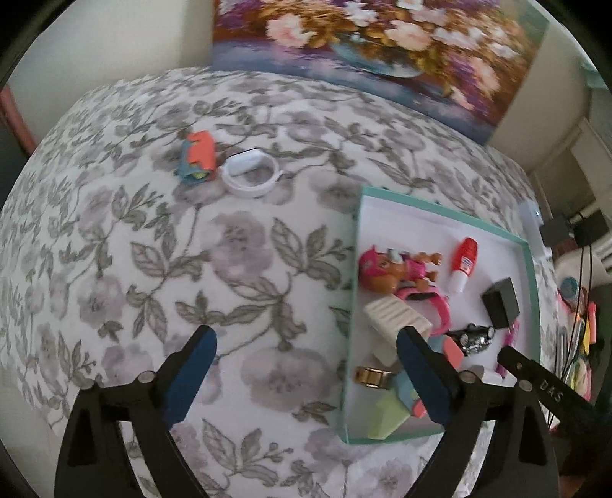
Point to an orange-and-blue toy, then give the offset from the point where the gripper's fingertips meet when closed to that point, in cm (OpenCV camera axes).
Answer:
(197, 157), offset (-11.8, -15.0, 8.9)

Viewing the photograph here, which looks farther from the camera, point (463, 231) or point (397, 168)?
point (397, 168)

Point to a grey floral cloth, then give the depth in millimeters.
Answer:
(153, 249), 199 millimeters

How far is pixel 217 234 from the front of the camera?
213 mm

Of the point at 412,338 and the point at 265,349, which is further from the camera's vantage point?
the point at 265,349

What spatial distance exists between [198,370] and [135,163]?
289 millimetres

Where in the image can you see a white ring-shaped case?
[250,174]

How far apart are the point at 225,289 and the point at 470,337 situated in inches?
9.14

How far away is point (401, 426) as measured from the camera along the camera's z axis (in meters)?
0.167

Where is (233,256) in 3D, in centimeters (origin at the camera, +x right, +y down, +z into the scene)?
(-6.5, -0.6, 20.7)

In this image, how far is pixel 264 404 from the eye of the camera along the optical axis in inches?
6.57

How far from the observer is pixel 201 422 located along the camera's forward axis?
0.152 m

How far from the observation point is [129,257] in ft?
0.630

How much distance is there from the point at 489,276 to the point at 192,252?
34.5 centimetres

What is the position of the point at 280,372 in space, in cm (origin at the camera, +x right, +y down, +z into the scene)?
(-2.0, 9.0, 17.8)

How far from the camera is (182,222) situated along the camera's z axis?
0.212 meters

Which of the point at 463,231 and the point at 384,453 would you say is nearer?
the point at 384,453

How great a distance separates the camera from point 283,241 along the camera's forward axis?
0.218 meters

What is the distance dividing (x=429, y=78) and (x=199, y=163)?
40.6 centimetres

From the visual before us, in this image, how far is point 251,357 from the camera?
0.180 metres

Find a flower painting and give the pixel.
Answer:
(363, 49)

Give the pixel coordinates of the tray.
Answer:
[357, 306]
